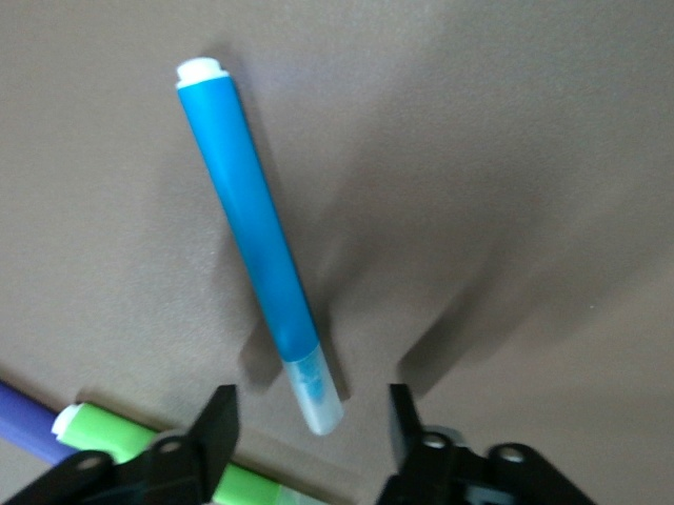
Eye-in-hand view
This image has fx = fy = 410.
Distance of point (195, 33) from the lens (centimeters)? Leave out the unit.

11.6

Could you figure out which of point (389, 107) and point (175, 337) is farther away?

point (175, 337)

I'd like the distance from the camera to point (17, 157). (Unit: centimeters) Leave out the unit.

13.3

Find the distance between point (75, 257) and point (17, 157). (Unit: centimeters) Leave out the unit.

3.7

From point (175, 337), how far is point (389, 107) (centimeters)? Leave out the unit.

11.5

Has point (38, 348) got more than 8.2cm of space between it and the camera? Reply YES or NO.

YES.

